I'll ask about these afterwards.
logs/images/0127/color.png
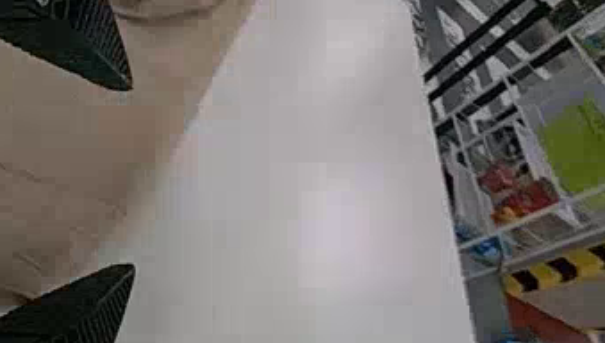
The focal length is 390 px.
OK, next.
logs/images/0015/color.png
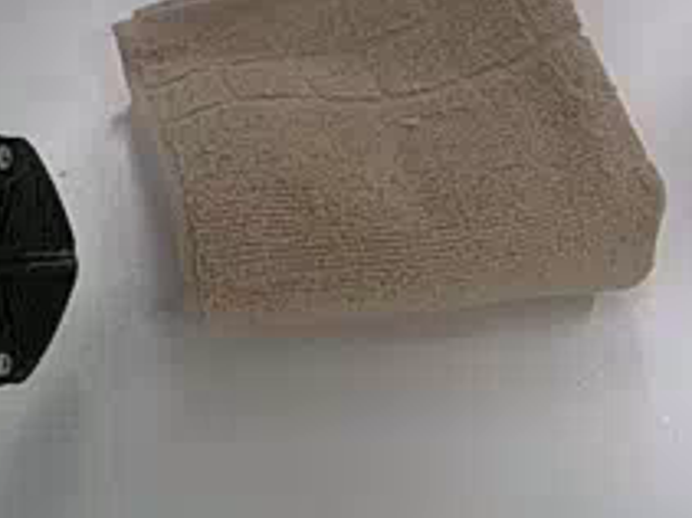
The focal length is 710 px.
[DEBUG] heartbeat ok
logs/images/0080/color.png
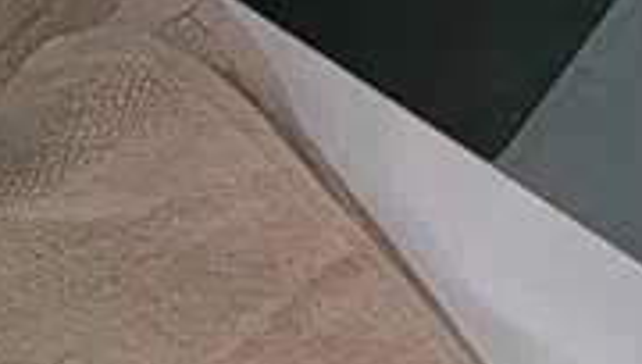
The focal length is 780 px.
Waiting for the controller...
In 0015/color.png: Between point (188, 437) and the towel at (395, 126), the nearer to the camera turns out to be point (188, 437).
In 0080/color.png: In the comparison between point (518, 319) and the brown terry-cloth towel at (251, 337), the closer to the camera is the brown terry-cloth towel at (251, 337).
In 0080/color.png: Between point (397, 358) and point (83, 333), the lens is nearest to point (83, 333).
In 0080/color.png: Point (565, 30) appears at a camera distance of eighty-eight centimetres.
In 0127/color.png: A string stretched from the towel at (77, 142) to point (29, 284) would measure ten centimetres.
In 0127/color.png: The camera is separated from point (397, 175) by forty-eight centimetres.
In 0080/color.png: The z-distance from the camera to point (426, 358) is thirty-five centimetres.
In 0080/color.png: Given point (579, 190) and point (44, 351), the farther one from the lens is point (579, 190).
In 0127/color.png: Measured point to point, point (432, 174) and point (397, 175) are eight centimetres apart.
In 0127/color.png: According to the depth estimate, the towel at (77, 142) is twenty-five centimetres from the camera.
